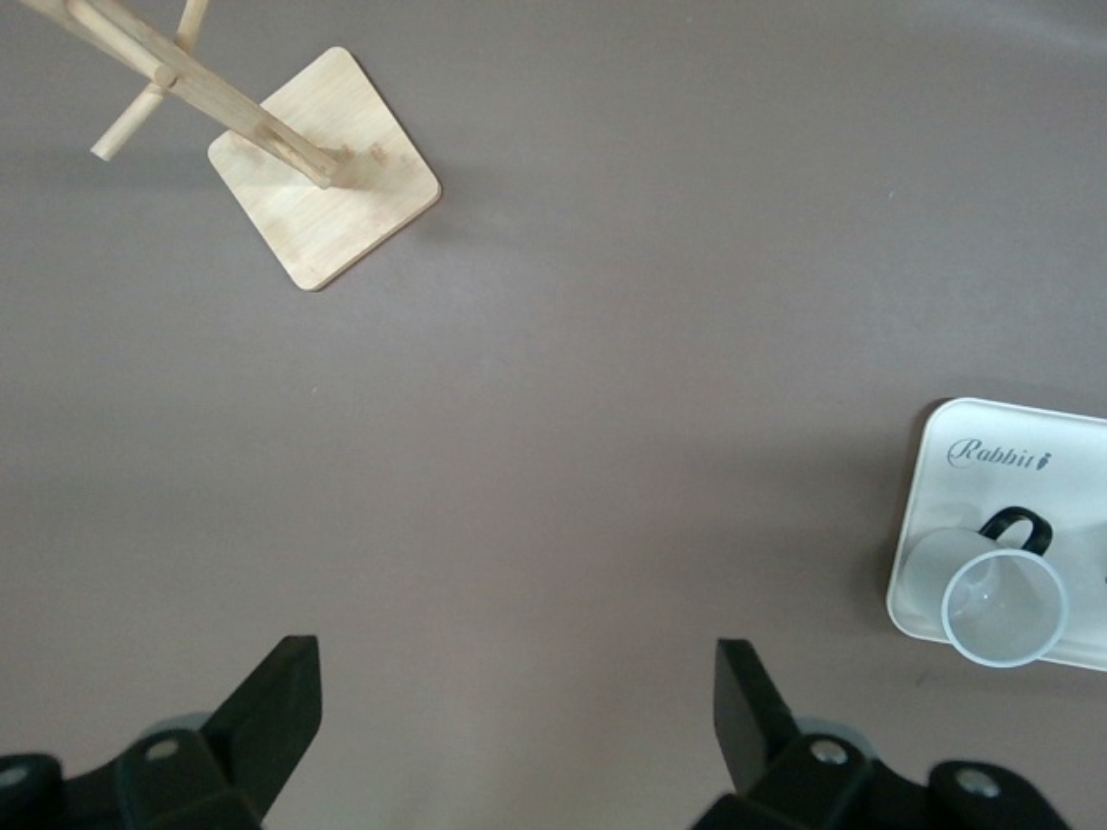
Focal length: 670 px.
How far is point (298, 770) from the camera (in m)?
0.670
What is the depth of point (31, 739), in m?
0.686
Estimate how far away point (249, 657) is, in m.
0.662
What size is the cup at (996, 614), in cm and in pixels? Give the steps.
Real size ≈ 11.3 cm
Endpoints: (968, 529), (1013, 667)
Size in pixels = √((1013 − 968)² + (667 − 529)²) = 145 px
